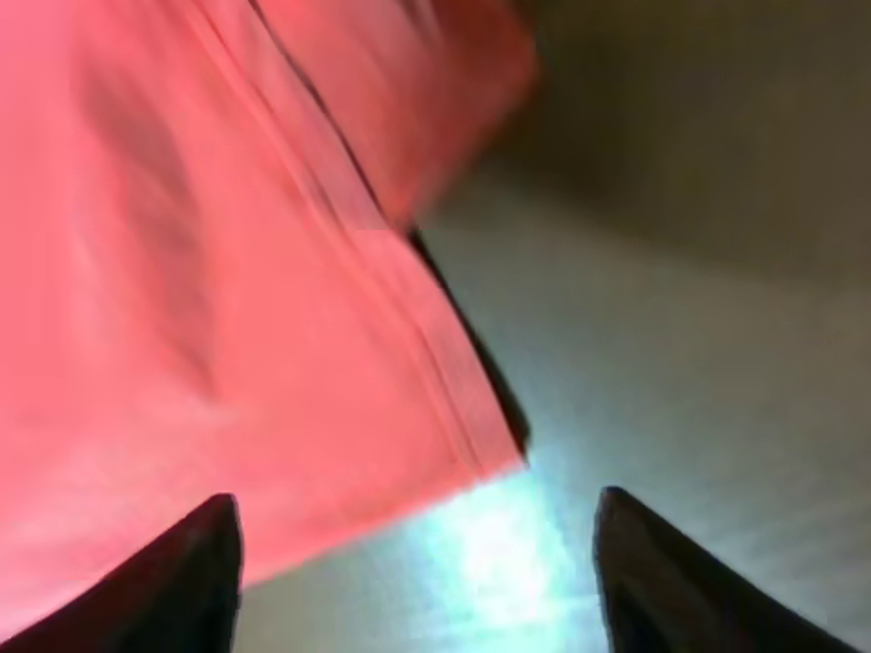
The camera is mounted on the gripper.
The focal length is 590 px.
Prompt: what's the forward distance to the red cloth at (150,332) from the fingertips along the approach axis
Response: Around 104mm.

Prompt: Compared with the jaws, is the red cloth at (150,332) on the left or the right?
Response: Left.

